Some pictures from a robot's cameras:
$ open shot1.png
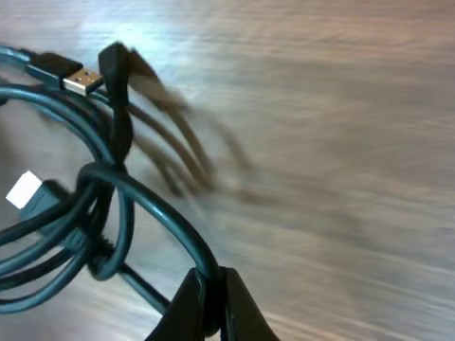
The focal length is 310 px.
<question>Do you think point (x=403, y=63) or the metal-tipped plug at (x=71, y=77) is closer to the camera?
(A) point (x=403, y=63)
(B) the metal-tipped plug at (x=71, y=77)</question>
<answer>(A)</answer>
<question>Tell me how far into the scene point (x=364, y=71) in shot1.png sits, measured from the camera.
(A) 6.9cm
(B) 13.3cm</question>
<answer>(B)</answer>
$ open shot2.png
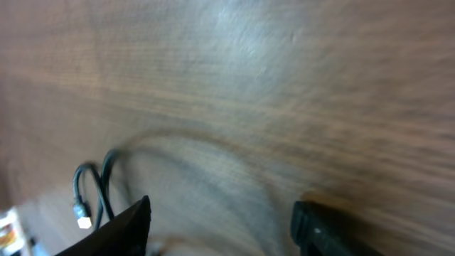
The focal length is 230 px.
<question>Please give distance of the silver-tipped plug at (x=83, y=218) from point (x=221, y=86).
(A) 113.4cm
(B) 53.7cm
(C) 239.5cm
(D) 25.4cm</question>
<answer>(D)</answer>
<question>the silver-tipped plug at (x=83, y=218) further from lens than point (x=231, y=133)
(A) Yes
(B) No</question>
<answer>(A)</answer>
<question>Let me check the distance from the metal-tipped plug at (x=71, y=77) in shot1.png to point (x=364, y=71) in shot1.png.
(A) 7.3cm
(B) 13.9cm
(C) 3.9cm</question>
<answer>(B)</answer>
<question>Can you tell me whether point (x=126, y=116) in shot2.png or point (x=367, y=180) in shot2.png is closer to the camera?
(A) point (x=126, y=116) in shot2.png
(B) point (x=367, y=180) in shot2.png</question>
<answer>(B)</answer>
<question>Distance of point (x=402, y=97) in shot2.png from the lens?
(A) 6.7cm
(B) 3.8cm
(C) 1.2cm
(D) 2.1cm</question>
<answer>(A)</answer>
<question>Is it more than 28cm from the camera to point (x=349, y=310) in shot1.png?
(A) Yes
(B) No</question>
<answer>(B)</answer>
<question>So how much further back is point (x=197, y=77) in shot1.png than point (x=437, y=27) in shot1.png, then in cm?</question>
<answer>3.1cm</answer>
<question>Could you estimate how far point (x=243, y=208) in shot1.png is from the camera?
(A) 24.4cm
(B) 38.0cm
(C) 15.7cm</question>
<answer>(C)</answer>
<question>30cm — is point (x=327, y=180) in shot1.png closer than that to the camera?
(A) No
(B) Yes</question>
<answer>(B)</answer>
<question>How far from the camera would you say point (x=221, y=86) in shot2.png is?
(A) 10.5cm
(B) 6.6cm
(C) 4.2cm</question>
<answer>(A)</answer>
